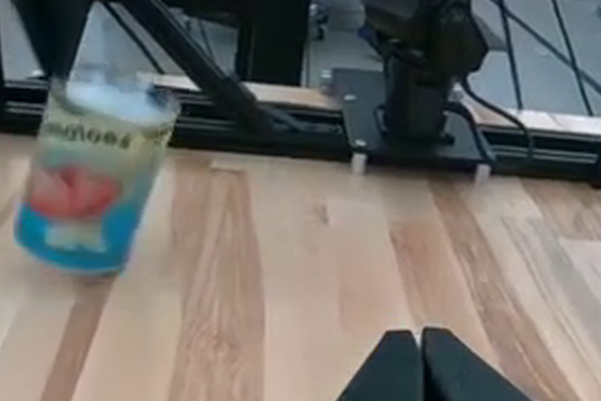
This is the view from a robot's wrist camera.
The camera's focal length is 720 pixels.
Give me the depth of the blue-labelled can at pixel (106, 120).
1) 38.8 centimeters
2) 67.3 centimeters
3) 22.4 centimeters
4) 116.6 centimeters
1)
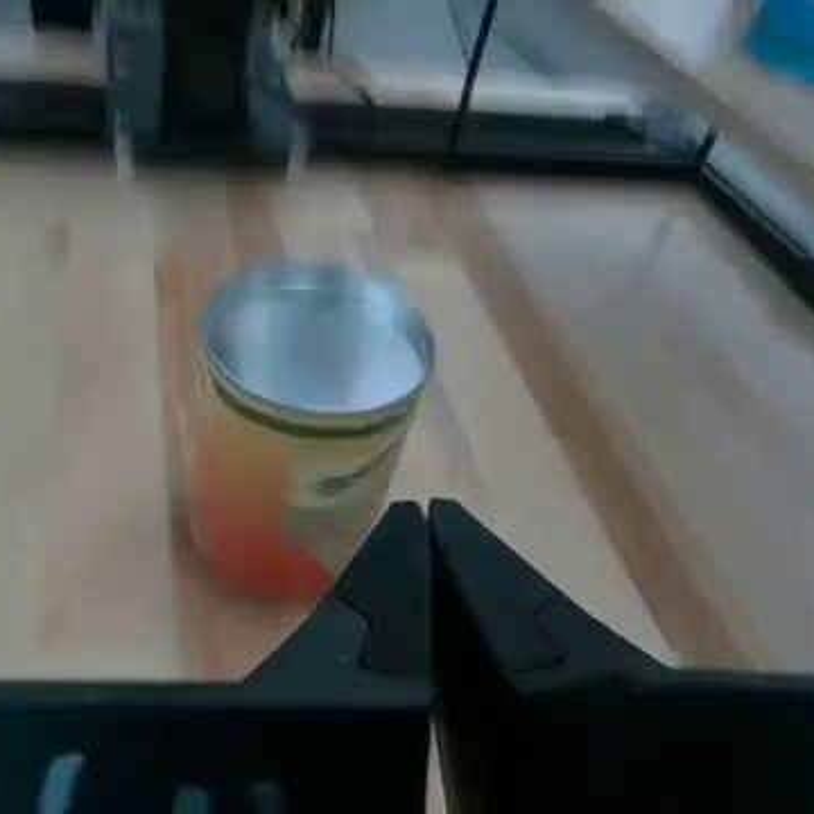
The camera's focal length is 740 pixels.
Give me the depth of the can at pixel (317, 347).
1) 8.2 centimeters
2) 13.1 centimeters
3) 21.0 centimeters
3)
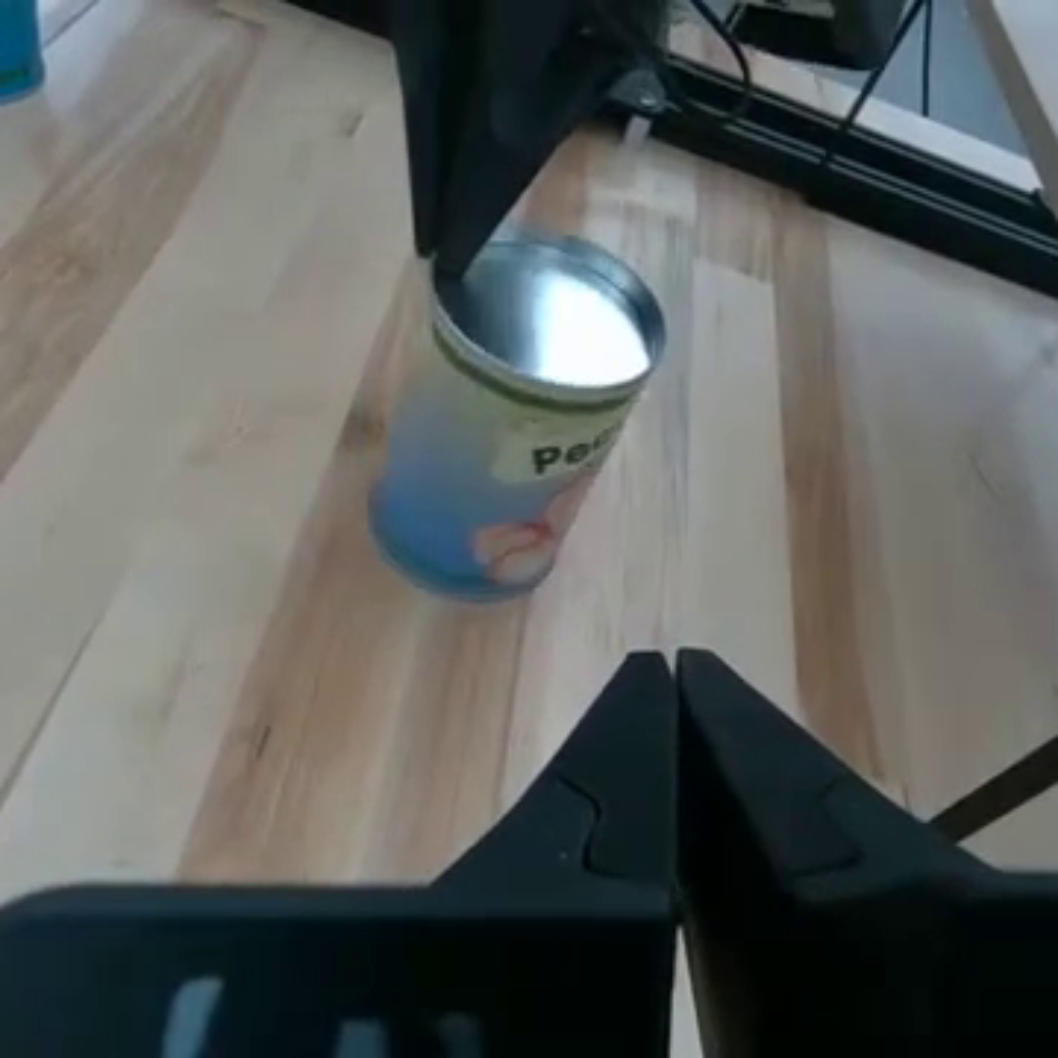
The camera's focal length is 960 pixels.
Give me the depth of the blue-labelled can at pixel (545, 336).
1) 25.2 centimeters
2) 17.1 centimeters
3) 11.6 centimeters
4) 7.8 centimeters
1)
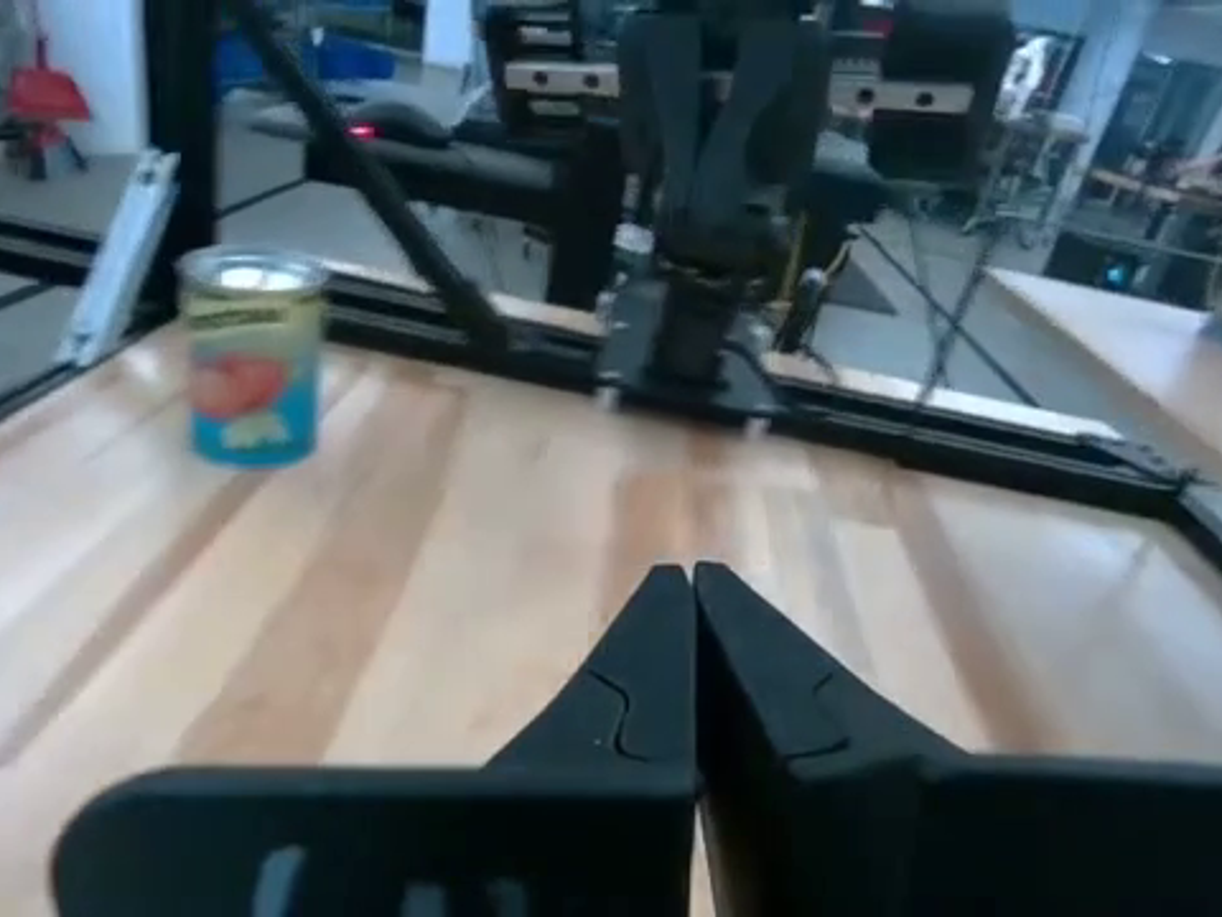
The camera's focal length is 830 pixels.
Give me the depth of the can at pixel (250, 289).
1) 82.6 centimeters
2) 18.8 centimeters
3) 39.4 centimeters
3)
